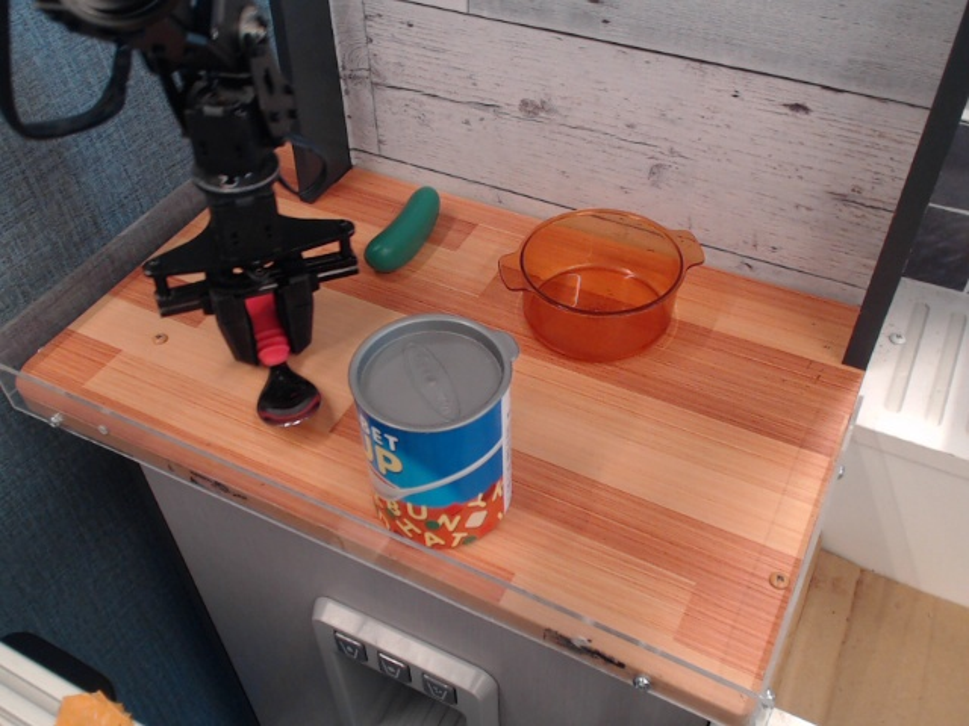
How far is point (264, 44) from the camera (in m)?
0.38
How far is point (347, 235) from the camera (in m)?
0.46
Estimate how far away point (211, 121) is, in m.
0.39
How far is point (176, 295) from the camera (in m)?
0.45
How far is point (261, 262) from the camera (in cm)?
44.3
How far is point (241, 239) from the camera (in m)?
0.43
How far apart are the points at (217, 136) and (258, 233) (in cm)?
5.3
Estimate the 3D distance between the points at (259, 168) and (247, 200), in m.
0.02
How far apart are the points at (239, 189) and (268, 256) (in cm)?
4.6
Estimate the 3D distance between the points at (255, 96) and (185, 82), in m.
0.04
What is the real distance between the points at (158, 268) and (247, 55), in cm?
12.1
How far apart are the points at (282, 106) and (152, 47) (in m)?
0.06
